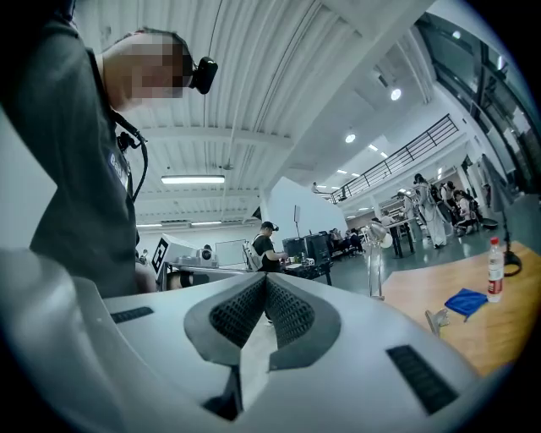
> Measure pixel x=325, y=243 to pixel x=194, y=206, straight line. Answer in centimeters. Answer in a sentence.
Pixel x=194, y=206 lies at a distance from pixel x=325, y=243 of about 444.1 cm.
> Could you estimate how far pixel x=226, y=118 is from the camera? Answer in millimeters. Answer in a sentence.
Measured from the camera, pixel x=226, y=118 is 1495 mm away.
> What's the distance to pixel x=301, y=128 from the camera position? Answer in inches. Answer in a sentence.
Pixel x=301, y=128 lies at roughly 67.2 in from the camera.
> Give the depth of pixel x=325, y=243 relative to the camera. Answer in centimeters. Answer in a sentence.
The camera is separated from pixel x=325, y=243 by 379.0 cm.
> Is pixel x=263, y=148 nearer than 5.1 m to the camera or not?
Yes
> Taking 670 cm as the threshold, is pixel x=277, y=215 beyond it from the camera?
No
